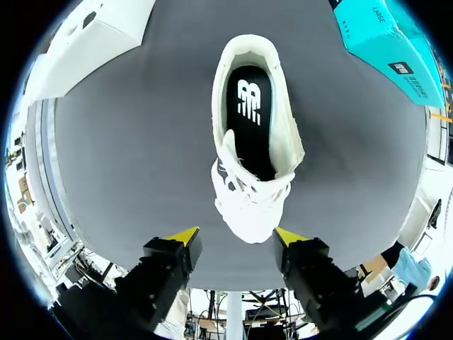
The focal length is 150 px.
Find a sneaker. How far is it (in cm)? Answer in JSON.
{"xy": [257, 139], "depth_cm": 18.8}
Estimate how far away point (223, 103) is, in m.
0.150
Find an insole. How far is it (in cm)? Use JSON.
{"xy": [249, 88], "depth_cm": 16.4}
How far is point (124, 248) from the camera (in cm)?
32.8
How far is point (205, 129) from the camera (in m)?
0.218
